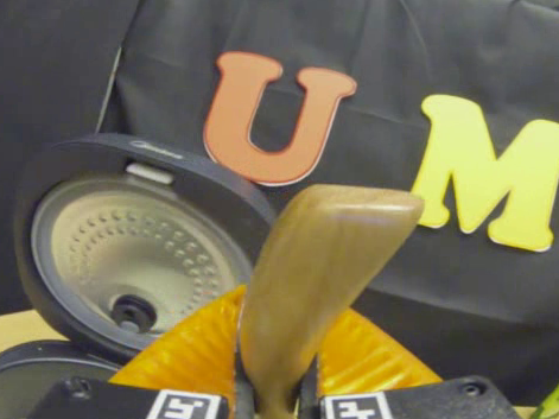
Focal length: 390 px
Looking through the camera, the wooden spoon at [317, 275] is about 8.5cm away.
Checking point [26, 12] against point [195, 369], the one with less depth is point [195, 369].
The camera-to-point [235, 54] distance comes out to 76.1cm.
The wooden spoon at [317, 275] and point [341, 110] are 68.8cm apart.
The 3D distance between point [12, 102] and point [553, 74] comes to 114.3cm.
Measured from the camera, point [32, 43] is 60.4cm away.
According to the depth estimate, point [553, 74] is 60.0cm from the camera.
